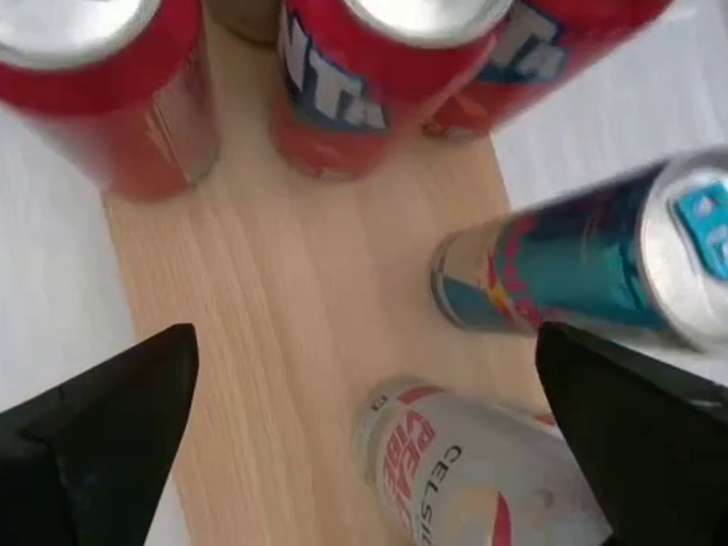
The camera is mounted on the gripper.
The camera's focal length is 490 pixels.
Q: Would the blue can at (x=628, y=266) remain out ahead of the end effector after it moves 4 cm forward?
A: no
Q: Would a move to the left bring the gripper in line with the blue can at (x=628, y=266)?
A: no
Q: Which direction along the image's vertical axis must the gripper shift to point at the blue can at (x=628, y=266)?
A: up
